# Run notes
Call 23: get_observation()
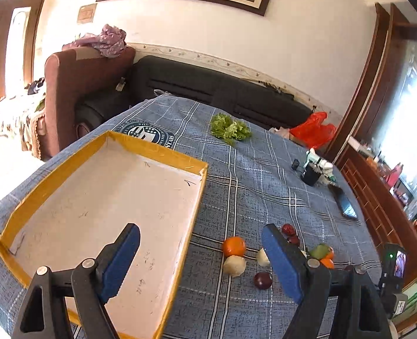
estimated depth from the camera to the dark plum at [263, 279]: 204 mm
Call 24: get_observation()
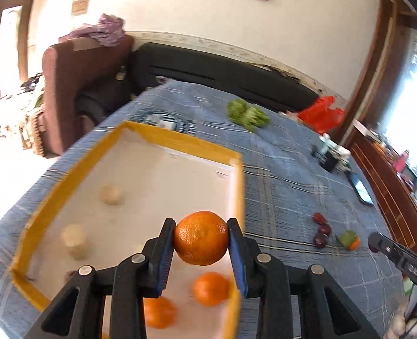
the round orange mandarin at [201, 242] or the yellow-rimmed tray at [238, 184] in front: the round orange mandarin
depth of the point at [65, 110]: 916 mm
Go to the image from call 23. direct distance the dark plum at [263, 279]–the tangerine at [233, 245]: 66 mm
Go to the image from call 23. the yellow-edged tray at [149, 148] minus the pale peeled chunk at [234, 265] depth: 134 mm
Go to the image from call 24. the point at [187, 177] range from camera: 293 mm
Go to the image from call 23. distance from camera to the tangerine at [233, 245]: 232 mm
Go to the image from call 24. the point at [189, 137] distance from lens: 314 mm
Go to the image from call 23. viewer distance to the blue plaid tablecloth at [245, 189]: 365 mm
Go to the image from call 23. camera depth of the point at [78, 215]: 204 mm
